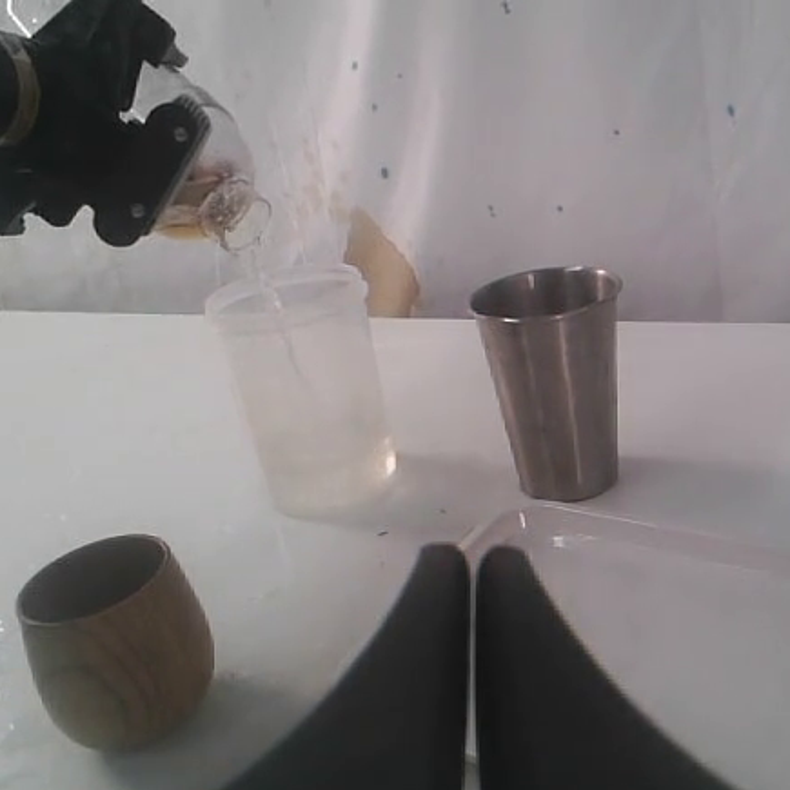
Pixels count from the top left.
Q: In this picture, how far from the camera is the frosted cup at pixel x=293, y=327, in mm?
A: Estimated at 515 mm.
Q: In this picture, how far from the camera is the wooden cup at pixel x=120, y=649, in mm?
A: Estimated at 377 mm.
Q: For a two-finger grasp, how wide is the frosted cup at pixel x=293, y=327, in mm?
A: About 86 mm, judging by the image.
Q: Figure out the length of the frosted cup at pixel x=293, y=327. Measure in mm.
A: Roughly 157 mm at its longest.
